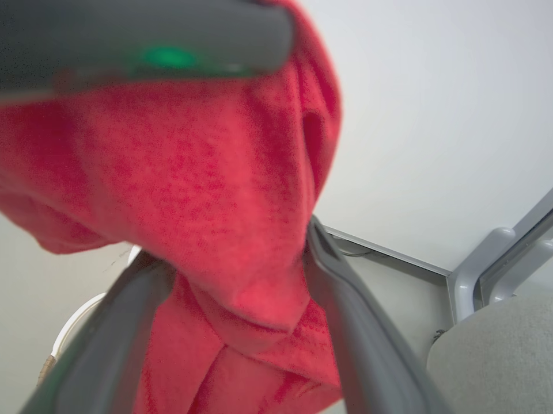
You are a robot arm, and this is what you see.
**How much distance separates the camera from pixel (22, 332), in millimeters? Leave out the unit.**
478

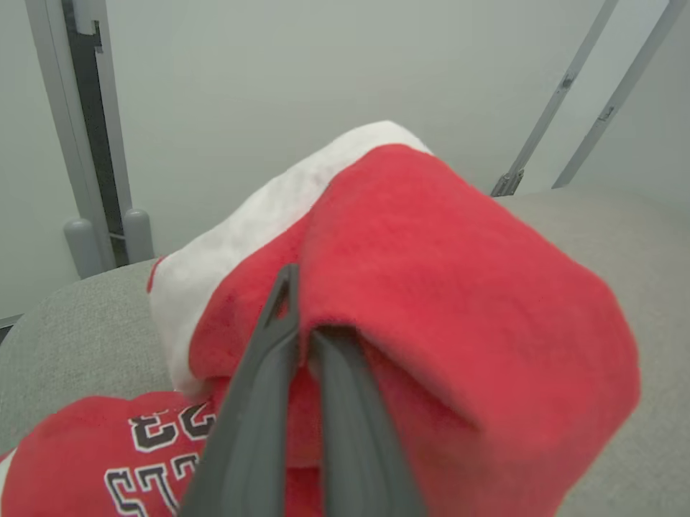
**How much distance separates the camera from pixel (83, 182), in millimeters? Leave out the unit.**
441

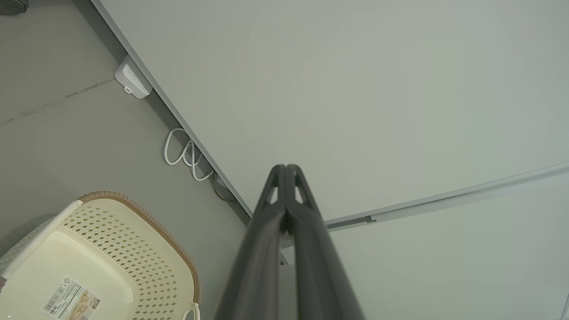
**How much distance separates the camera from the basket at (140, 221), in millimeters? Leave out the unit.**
424

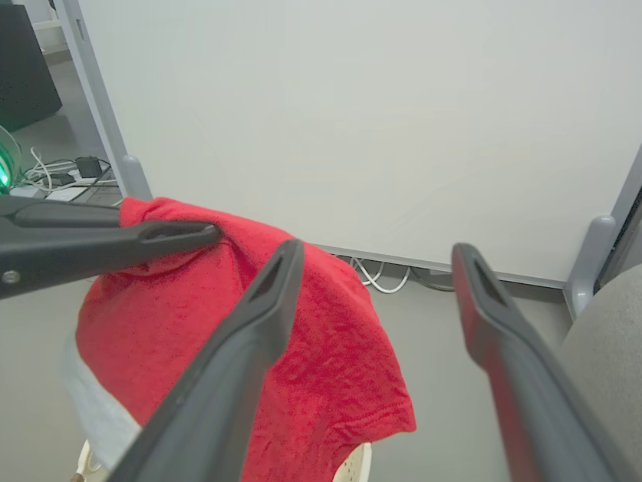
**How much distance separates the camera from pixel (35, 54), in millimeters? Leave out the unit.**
1759

